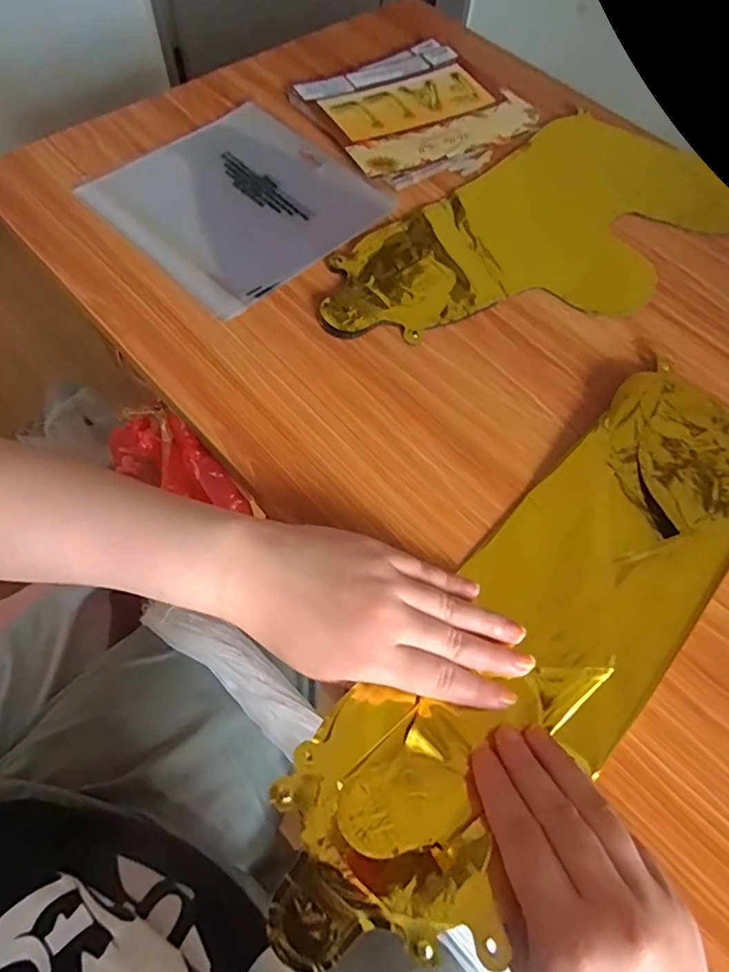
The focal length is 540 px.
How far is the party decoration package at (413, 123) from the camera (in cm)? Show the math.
Opposite edges: (290, 93), (538, 123)
Actual size ≈ 24.5 cm
Size in the image = √((538 − 290)² + (123 − 93)²) = 250 px
Distance = focal length × actual size / size in the image = 540 × 24.5 / 250 = 52.9 cm
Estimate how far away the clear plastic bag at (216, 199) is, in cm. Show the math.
Opposite edges: (77, 188), (393, 207)
Actual size ≈ 27.4 cm
Size in the image = √((393 − 77)² + (207 − 188)²) = 317 px
Distance = focal length × actual size / size in the image = 540 × 27.4 / 317 = 46.7 cm
